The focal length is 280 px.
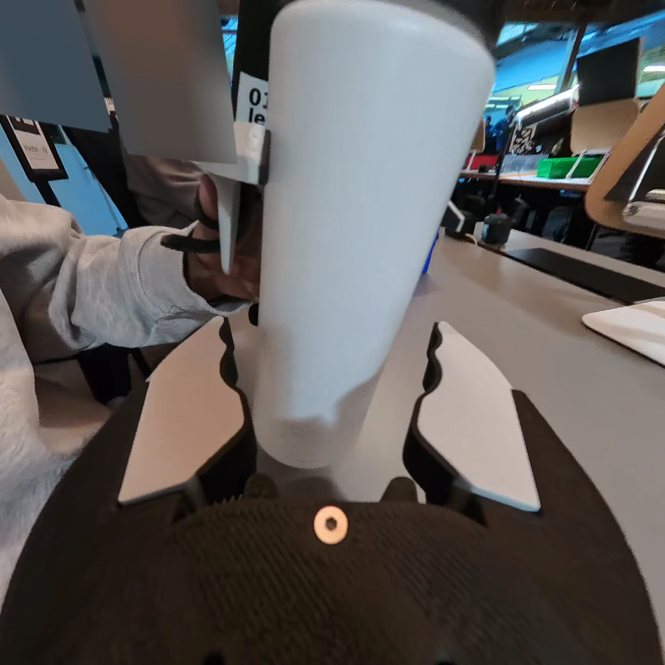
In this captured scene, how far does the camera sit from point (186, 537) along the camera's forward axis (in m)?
0.048

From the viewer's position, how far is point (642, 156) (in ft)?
0.952

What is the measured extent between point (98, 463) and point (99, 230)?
5.274 meters

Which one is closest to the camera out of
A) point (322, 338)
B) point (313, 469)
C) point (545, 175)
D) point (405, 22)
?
point (405, 22)

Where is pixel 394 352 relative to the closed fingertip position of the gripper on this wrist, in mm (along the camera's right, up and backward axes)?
(74, -31, -185)

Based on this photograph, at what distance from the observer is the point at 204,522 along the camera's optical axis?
0.050 metres

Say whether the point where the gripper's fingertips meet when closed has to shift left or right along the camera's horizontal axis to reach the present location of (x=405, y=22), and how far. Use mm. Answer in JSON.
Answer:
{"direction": "right", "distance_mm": 17}

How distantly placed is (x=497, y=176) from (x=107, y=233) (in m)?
5.001

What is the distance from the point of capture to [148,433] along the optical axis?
0.071 metres

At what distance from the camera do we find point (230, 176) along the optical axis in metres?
0.087

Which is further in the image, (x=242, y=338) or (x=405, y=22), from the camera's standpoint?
(x=242, y=338)

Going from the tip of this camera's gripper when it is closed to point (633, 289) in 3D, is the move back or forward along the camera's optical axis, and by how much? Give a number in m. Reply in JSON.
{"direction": "forward", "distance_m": 0.293}

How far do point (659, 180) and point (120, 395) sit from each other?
66.5 cm

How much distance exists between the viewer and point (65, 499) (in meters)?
0.057

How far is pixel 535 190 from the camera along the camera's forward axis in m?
1.894

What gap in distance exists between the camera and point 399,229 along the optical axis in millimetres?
92

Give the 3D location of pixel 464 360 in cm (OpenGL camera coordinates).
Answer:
(4.7, -1.0, -9.9)

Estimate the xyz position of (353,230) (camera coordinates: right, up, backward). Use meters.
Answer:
(0.007, 0.033, -0.090)

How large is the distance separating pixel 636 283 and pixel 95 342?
2.589 ft

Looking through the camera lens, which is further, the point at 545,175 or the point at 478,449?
the point at 545,175

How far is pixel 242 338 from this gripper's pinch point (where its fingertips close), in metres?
0.252

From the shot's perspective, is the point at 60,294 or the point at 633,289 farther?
the point at 633,289

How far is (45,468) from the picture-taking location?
19.1 centimetres

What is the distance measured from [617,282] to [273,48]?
2.037 ft

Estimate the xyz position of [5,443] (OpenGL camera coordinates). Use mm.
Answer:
(-204, -70, -174)

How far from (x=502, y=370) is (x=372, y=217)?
0.280 meters

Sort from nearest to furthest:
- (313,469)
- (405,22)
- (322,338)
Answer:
(405,22), (322,338), (313,469)
